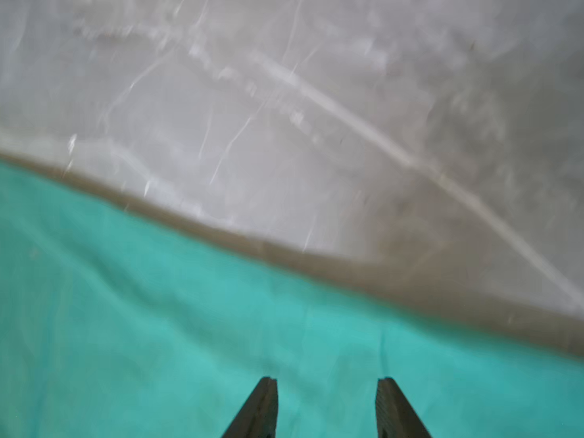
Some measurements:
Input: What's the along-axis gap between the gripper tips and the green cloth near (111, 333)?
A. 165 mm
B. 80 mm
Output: B
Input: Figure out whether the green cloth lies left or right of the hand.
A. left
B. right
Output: A
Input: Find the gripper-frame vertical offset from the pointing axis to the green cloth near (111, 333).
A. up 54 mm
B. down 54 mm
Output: B
